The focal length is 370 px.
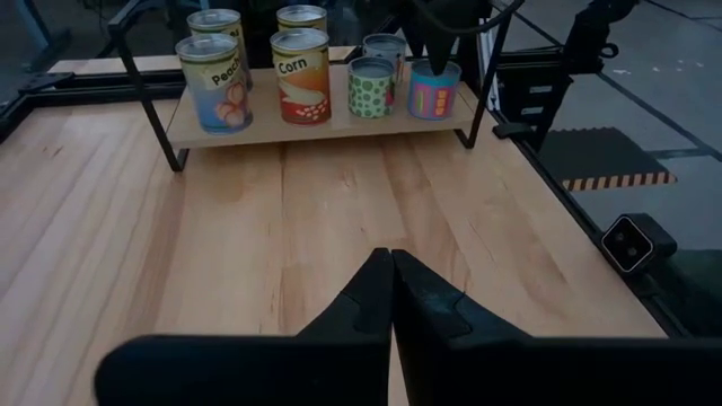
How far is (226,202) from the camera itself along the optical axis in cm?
44.2

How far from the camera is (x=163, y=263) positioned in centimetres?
37.5

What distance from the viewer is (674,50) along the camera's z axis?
3.252 metres

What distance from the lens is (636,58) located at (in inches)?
122.55

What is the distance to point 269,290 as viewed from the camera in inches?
13.94

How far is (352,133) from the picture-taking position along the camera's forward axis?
19.04 inches

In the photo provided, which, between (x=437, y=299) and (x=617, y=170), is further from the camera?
(x=617, y=170)

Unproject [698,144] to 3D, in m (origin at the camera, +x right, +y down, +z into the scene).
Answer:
(2.024, -0.372, 2.181)

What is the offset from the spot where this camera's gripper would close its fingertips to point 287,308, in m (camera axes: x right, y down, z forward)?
(-0.082, 0.076, 0.232)

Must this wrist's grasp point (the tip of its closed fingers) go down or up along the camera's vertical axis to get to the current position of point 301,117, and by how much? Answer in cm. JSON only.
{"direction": "up", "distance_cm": 13.3}

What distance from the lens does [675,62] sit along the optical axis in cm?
306.6

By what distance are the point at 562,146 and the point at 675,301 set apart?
1.957 meters

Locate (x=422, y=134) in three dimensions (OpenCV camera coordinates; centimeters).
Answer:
(9.0, -10.9, 55.6)

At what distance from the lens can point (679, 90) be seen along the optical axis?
268.9 cm

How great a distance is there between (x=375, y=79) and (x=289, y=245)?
233 millimetres

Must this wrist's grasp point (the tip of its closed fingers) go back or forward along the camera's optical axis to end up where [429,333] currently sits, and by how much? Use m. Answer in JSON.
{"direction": "back", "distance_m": 0.042}

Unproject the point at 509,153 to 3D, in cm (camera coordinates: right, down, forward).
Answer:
(21.1, -7.6, 52.7)

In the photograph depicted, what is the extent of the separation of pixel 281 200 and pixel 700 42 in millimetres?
4661

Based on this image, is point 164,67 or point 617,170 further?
point 617,170

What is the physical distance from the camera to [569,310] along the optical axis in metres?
0.344

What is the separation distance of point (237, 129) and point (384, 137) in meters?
0.209

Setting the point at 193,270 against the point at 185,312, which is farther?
the point at 193,270

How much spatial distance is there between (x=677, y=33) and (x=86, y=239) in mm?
4967

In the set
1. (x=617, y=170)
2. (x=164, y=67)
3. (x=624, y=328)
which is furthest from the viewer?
(x=617, y=170)

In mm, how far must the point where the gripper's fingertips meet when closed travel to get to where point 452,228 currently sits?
322

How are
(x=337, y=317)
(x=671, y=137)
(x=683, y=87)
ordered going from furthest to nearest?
(x=683, y=87)
(x=671, y=137)
(x=337, y=317)

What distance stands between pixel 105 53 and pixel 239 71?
3240 mm
